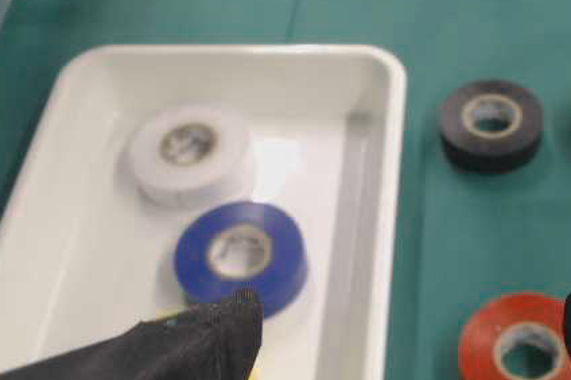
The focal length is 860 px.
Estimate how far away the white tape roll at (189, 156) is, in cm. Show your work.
Physical size: about 7.9 cm
Opposite edges: (127, 166), (251, 146)
Size in the image = sqrt((251 - 127)^2 + (166 - 146)^2) = 126 px
Distance from the camera = focal length * physical size / size in the image = 860 * 7.9 / 126 = 53.9 cm
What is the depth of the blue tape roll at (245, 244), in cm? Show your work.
Physical size: about 7.7 cm
Opposite edges: (179, 242), (306, 268)
Size in the image = sqrt((306 - 179)^2 + (268 - 242)^2) = 130 px
Distance from the camera = focal length * physical size / size in the image = 860 * 7.7 / 130 = 50.9 cm
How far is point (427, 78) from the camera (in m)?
0.60
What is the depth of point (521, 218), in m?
0.53
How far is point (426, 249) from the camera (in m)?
0.52
